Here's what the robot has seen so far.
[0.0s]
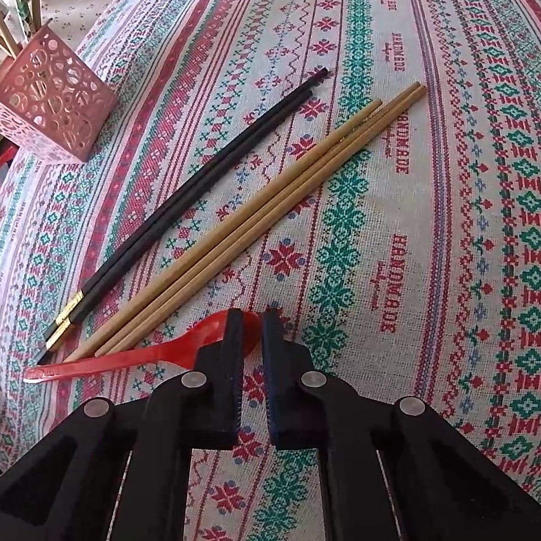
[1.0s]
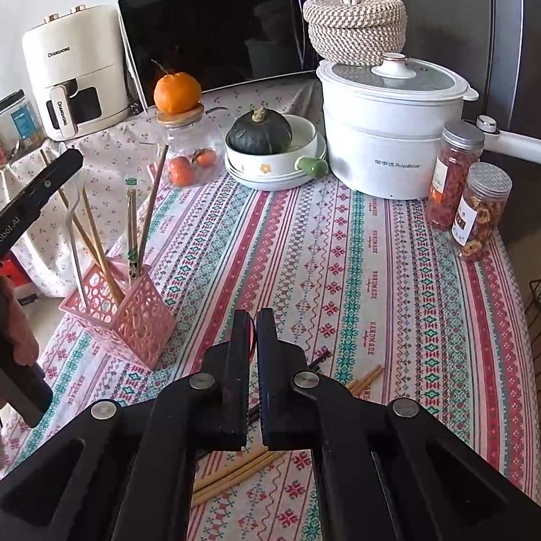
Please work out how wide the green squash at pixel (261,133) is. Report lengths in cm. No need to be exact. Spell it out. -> ten centimetres
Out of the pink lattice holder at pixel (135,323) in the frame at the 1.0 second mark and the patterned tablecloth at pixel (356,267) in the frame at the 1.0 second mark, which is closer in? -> the pink lattice holder
